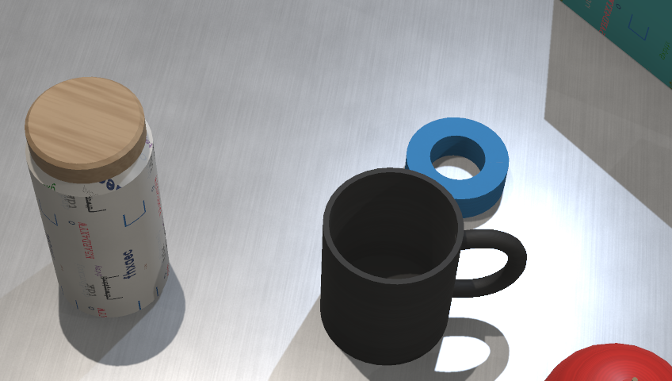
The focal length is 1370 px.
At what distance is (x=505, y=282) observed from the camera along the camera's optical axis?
2.370 ft

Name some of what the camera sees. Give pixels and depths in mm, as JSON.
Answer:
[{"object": "mug", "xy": [397, 245], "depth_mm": 756}]

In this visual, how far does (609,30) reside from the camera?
2.833 ft

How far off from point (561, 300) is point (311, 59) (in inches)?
8.75

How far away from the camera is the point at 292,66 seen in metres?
0.85

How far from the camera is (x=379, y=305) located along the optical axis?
0.68m

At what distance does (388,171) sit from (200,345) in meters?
0.14

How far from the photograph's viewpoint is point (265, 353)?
28.77 inches

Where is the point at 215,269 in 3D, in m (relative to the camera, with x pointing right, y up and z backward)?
(-0.067, -0.044, -0.761)

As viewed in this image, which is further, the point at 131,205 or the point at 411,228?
the point at 411,228

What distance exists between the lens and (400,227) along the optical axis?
74.1 centimetres

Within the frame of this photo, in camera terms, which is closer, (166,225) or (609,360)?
(609,360)

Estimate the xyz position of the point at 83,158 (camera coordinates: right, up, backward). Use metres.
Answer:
(-0.117, 0.015, -0.633)

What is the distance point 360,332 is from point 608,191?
0.19m

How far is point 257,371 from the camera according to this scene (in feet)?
2.38

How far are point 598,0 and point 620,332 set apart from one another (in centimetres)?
22.6

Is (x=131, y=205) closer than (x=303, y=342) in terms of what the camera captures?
Yes

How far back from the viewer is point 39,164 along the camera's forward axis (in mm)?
642
